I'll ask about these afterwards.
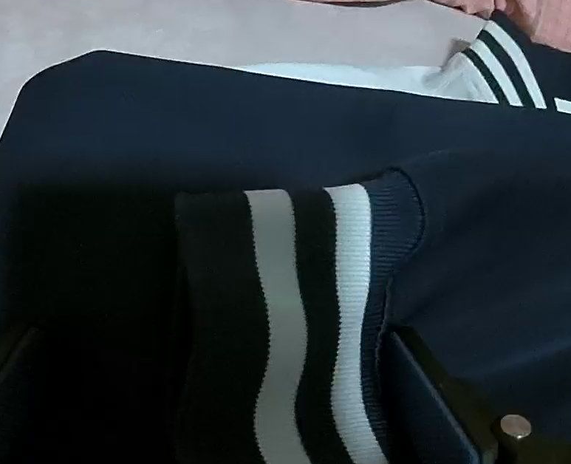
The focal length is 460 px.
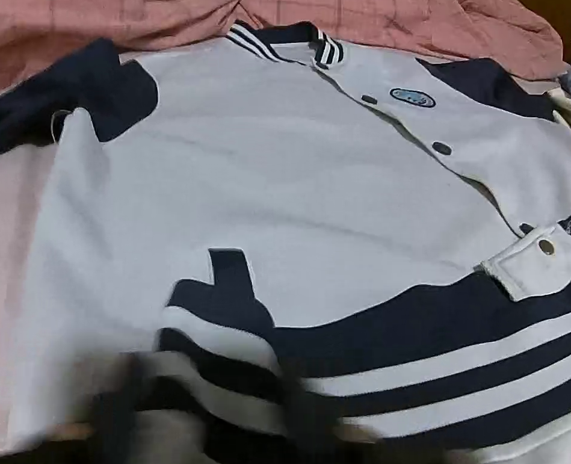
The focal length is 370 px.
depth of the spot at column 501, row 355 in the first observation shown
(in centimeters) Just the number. 11.7
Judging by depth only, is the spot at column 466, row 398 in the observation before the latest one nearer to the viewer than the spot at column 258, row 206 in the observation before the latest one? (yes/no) yes
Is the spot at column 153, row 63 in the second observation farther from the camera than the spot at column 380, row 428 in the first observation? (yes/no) yes
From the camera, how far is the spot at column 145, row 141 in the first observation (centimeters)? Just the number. 12.3
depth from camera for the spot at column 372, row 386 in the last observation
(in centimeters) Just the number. 13.1
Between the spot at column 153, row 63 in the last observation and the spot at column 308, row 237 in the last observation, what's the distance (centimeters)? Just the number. 36.1
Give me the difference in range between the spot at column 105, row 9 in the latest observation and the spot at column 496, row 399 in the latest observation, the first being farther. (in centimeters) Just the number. 30.2
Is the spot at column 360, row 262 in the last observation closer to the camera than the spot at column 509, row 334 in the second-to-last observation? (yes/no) no
